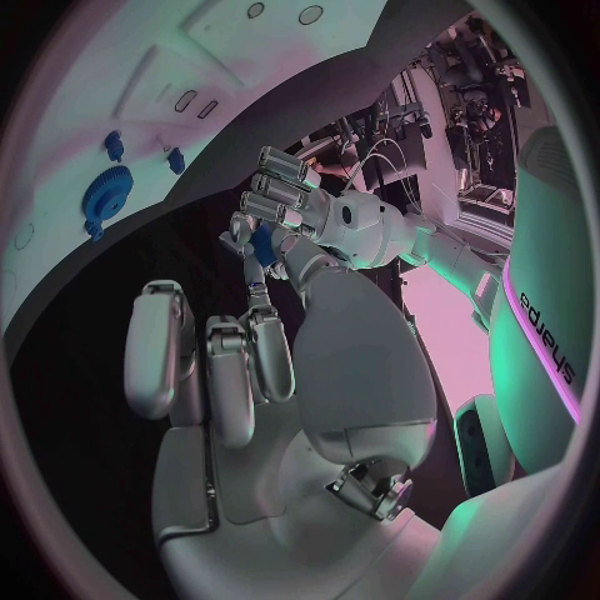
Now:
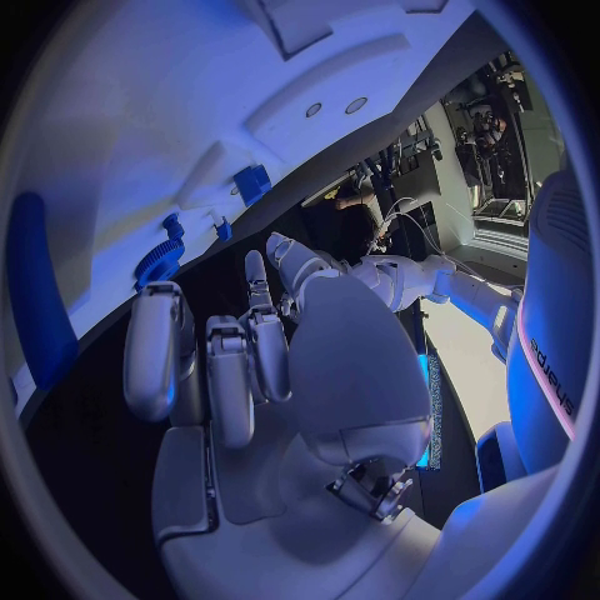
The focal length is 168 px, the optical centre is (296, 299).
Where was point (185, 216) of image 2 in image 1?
[129, 136]
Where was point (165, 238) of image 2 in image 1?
[109, 162]
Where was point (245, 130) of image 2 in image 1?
[182, 32]
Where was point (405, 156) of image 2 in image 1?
[392, 126]
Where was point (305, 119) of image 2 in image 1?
[248, 21]
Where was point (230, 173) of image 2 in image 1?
[170, 81]
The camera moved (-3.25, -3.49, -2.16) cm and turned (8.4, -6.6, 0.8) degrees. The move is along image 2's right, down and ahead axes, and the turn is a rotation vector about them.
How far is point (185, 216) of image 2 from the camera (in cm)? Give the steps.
Match in image 1: (129, 136)
Lens distortion: too large to triangulate
Depth by eye ≈ 12.4 cm
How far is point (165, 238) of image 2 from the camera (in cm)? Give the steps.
Match in image 1: (109, 162)
Lens distortion: too large to triangulate
Depth by eye ≈ 12.5 cm
